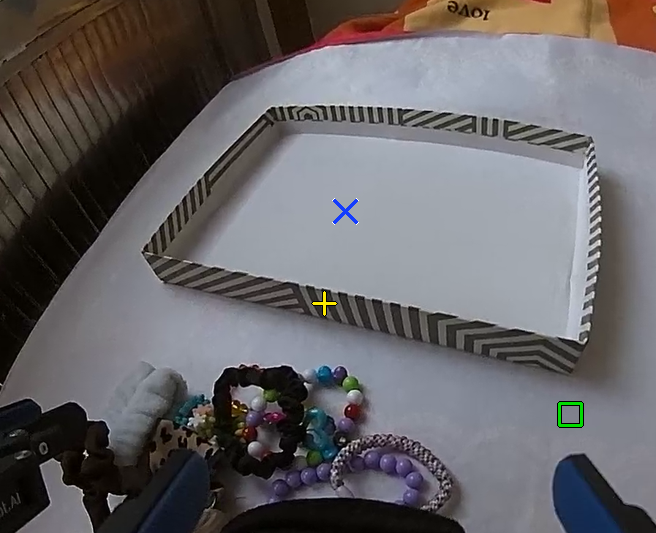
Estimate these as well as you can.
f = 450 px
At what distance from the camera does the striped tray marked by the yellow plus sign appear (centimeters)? 28.6 cm
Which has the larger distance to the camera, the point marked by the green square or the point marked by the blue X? The point marked by the blue X
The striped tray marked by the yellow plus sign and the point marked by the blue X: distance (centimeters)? 11.5 cm
